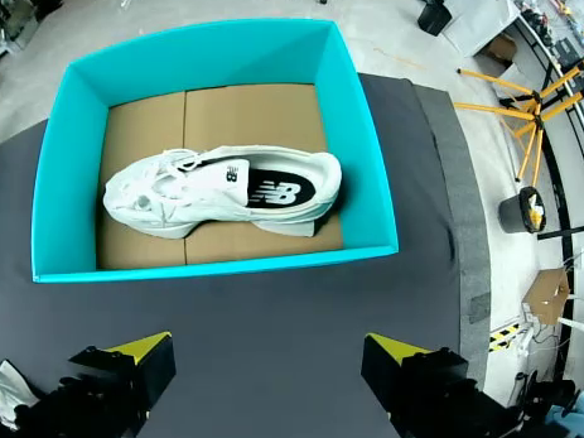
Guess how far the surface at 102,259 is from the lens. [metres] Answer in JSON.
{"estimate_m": 0.309}
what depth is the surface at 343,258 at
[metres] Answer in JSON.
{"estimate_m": 0.215}
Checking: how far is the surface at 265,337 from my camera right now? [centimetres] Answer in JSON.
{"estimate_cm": 32.4}
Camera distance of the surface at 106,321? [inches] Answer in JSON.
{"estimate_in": 11.6}
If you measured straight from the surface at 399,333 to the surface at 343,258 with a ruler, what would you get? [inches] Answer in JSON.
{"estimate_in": 8.9}
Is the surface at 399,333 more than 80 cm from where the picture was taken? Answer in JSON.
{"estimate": false}
